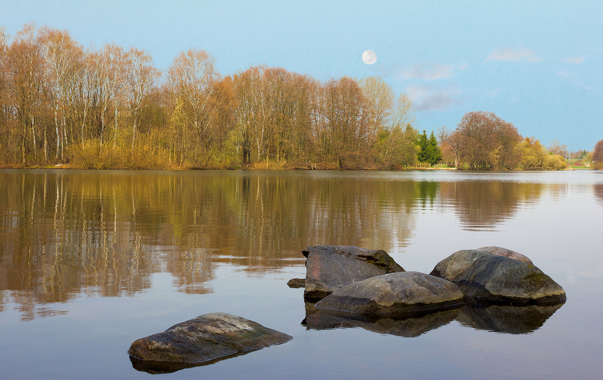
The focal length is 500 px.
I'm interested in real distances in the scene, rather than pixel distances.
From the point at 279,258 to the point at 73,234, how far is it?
5.28 meters

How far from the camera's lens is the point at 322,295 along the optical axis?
22.9ft

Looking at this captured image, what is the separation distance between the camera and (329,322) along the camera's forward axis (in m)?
5.88

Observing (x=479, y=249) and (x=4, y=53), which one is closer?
(x=479, y=249)

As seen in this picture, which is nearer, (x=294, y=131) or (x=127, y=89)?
(x=127, y=89)

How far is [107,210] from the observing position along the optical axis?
16797 mm

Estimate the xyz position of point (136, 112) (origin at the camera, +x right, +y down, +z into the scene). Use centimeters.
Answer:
(-2109, -998, 6394)

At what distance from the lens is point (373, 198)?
24016mm

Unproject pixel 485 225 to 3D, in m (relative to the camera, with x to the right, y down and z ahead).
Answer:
(5.45, 1.05, 14.83)

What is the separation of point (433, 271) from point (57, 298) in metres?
5.51

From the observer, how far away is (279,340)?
5129 millimetres

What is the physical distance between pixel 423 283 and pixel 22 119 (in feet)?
199

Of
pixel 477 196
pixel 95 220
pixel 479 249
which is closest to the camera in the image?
pixel 479 249

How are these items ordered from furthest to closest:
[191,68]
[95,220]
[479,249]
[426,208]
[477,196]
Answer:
1. [191,68]
2. [477,196]
3. [426,208]
4. [95,220]
5. [479,249]

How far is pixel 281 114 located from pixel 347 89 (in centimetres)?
1219

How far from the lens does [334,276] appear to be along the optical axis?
7.35 meters

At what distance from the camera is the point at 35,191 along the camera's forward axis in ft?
78.9

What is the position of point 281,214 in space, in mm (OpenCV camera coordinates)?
(-686, 808, 16734)

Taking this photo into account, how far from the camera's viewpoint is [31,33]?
5612cm

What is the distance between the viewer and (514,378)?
4320 mm

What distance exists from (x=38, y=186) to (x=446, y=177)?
1758 inches

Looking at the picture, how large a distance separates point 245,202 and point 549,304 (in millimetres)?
15428
